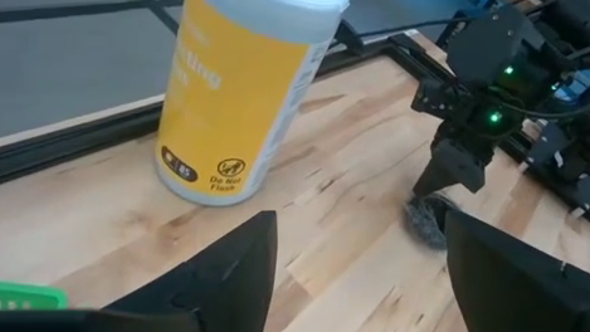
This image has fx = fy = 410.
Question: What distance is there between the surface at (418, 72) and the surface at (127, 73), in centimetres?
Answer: Around 128.6 cm.

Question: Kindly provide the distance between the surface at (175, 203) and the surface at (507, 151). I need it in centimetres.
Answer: Around 54.7 cm.

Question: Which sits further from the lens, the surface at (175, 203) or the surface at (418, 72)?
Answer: The surface at (418, 72).

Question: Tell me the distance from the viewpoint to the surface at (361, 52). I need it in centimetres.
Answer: Around 65.9 cm.

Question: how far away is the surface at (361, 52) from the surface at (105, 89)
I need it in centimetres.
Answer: Around 119.6 cm.

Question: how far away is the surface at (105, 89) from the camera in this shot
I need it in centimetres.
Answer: Around 154.3 cm.

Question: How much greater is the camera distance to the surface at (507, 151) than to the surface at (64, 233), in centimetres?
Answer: Around 33.7 cm.

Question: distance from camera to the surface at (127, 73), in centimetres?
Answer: Around 164.1 cm.

